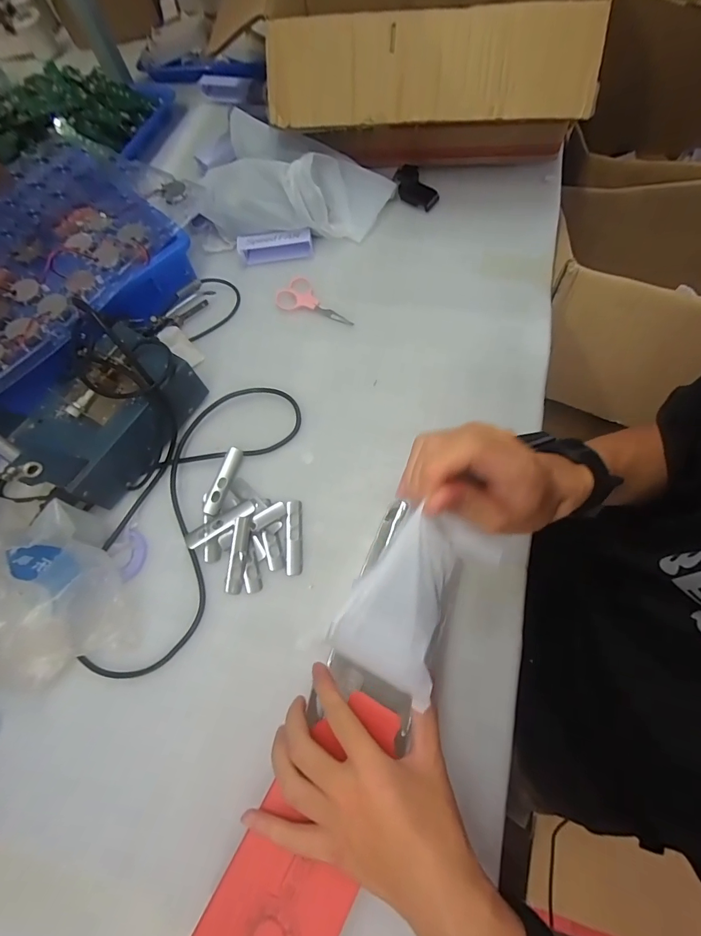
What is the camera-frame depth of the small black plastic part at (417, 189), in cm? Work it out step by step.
Edge pixels: (397, 169), (430, 210)
Actual size across the view ≈ 7.4 cm
Size in the image = √((430 − 397)² + (210 − 169)²) = 53 px
Focal length ≈ 410 px
Distance = focal length × actual size ÷ size in the image = 410 × 7.4 ÷ 53 = 57.2 cm
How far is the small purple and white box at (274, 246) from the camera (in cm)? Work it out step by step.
Edge pixels: (237, 251), (312, 241)
Actual size across the view ≈ 10.3 cm
Size in the image = √((312 − 237)² + (251 − 241)²) = 76 px
Distance = focal length × actual size ÷ size in the image = 410 × 10.3 ÷ 76 = 55.6 cm
